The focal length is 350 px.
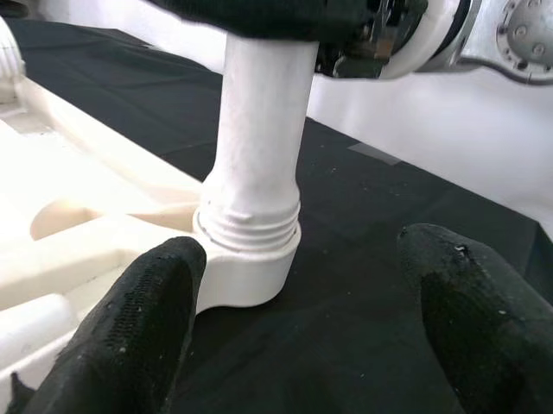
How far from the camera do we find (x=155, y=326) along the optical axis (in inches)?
2.61

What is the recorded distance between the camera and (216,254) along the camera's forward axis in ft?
0.579

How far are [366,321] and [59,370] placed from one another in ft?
0.604

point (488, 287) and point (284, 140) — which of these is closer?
point (488, 287)

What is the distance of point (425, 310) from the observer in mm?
82

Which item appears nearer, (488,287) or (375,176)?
(488,287)

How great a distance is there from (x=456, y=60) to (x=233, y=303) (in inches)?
6.98

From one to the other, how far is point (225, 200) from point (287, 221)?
0.034m

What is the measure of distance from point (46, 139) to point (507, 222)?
44.0 cm

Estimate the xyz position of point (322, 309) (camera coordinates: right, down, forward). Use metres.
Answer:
(0.026, 0.062, 0.216)

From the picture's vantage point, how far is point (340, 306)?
22.0cm

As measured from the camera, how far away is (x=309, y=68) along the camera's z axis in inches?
5.73

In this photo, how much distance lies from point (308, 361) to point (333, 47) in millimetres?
151

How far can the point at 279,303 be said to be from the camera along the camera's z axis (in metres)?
0.214

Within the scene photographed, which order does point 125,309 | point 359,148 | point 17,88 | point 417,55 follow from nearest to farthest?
point 125,309, point 417,55, point 17,88, point 359,148

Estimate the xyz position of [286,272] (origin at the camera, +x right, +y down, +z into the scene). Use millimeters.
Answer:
(4, 38, 208)

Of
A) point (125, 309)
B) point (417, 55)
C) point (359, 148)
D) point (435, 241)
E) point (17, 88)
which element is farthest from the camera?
point (359, 148)

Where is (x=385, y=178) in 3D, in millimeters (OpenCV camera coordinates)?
(115, -32, 386)

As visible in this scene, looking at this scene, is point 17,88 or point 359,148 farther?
point 359,148

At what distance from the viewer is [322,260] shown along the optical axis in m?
0.253

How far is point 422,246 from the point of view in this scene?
88mm

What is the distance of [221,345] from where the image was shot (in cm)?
18.1

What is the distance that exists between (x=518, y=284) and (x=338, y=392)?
131 millimetres
